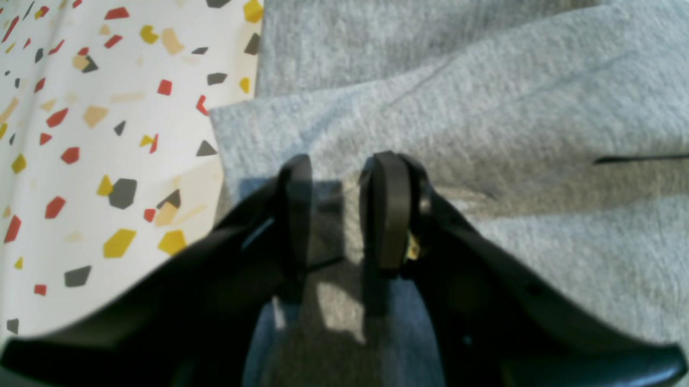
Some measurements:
> Depth estimate for the surface at (228, 225), please. Measure in mm.
approximately 80mm
> I'd like to know how much farther the surface at (605, 167) is than the surface at (244, 214) from where the camera is. Measure in mm.
approximately 24mm
> Give me the depth of the surface at (496, 86). Measure in mm.
approximately 119mm
> Let me check the distance from the surface at (589, 23) to the surface at (244, 214). Measure in mm.
approximately 160mm
> Work out how far the surface at (568, 145) is from the camera's viewpoint. Measure in mm.
approximately 105mm
